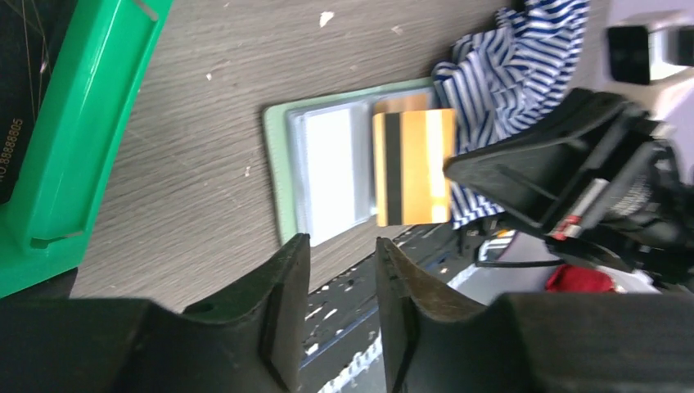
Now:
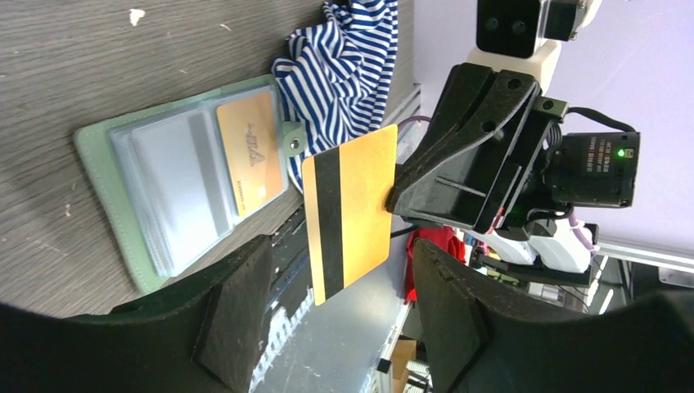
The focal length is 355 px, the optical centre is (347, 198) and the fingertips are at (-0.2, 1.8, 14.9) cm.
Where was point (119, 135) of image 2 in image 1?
[293, 116]
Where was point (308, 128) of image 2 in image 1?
[459, 134]
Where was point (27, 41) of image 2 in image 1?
[248, 36]
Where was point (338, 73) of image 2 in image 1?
[500, 82]
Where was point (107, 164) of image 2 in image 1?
[281, 139]
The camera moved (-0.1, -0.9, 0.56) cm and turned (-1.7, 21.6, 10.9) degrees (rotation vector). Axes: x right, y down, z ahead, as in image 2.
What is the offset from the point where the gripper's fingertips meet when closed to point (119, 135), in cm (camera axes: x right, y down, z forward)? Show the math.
Match in image 1: (293, 116)
Lens distortion: small
With the camera's turn undone = (293, 116) rotated by (1.7, -21.6, -10.9) degrees = (120, 119)
Shift in y = 119 − 135 = -16 px
Pixels from centre = 119 − 198 = -79 px
Depth = (focal length × move down − pixels from centre × move ahead) / shift = (355 × (-0.9) − (-79) × 0.56) / (-16) = (-319.5 − (-44.24)) / (-16) = -275.26 / (-16) = 17.2 cm
Right of the camera ≈ -11.2 cm
Down from the camera ≈ -3.1 cm
From the fingertips = (right, down, depth) − fingertips = (-11.2, -3.1, 17.2) − (-0.2, 1.8, 14.9) = (-11.0, -4.9, 2.3) cm
Between the fingers? no
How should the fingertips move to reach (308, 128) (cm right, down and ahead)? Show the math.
Match in image 1: (459, 134)
Lens distortion: small
With the camera's turn undone = (459, 134) rotated by (1.7, -21.6, -10.9) degrees = (308, 119)
Shift in y = 119 − 128 = -9 px, too small to triangulate
Estimated depth ≈ 30.6 cm
Right of the camera = (x − centre x) × depth / focal length = (308 − 347) × 30.6 / 355 = -3.4 cm
Down from the camera = (y − centre y) × depth / focal length = (128 − 198) × 30.6 / 355 = -6.0 cm
From the fingertips = (right, down, depth) − fingertips = (-3.4, -6.0, 30.6) − (-0.2, 1.8, 14.9) = (-3.2, -7.8, 15.7) cm
Between the fingers? no
